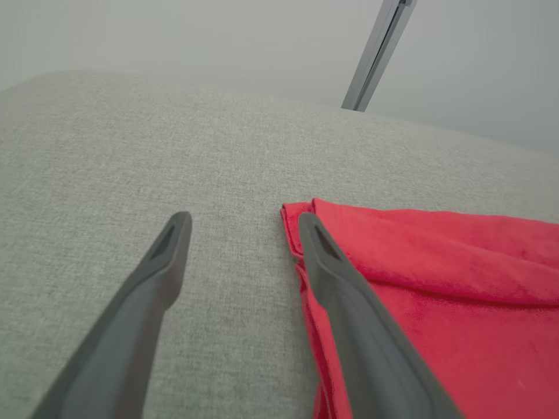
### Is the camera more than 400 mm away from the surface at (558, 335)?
no

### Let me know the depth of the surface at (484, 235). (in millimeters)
Around 208 mm.

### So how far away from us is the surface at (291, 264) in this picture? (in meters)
0.169 m or so.

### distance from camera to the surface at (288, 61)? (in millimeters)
It's roughly 612 mm from the lens.

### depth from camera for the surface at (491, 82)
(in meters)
0.660 m, roughly.

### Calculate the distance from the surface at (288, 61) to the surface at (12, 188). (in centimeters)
Straight line: 57.3 cm.

